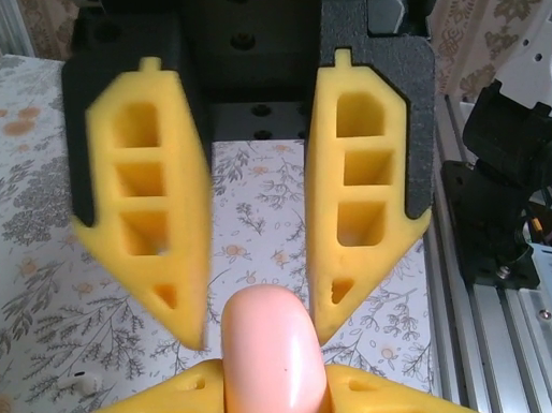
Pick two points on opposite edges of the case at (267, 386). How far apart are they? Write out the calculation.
Real size ≈ 1.9 cm
Endpoints: (225, 389), (327, 384)
Size in the image = √((327 − 225)² + (389 − 384)²) = 102 px
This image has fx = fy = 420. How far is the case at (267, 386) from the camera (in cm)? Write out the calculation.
Distance from the camera = focal length × real size / size in the image = 420 × 1.9 / 102 = 7.8 cm
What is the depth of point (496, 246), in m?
0.42
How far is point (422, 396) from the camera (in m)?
0.07
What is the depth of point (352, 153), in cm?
9.4
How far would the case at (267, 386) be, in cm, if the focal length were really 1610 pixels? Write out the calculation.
Distance from the camera = focal length × real size / size in the image = 1610 × 1.9 / 102 = 30.0 cm
